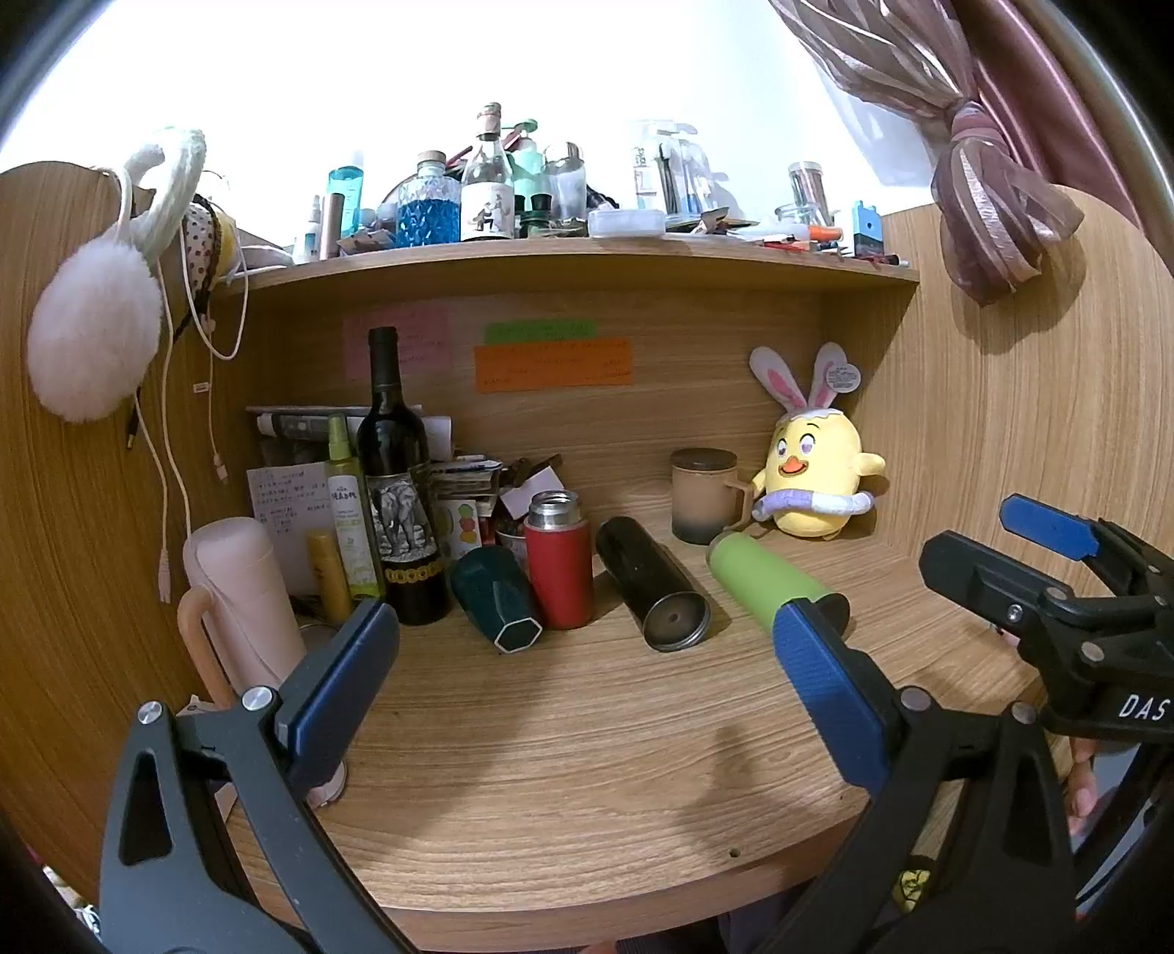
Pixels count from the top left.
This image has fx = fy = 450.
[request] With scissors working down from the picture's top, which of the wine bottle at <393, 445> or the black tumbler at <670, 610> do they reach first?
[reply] the wine bottle
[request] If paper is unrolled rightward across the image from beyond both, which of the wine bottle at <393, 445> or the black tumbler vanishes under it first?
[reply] the wine bottle
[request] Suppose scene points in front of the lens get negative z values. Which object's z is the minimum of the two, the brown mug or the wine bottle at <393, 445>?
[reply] the brown mug
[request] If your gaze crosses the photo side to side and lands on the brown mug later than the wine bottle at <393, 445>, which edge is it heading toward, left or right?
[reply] right
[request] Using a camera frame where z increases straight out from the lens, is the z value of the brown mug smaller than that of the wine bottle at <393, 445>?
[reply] no
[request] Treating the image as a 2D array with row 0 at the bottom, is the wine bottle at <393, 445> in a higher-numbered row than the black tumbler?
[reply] yes
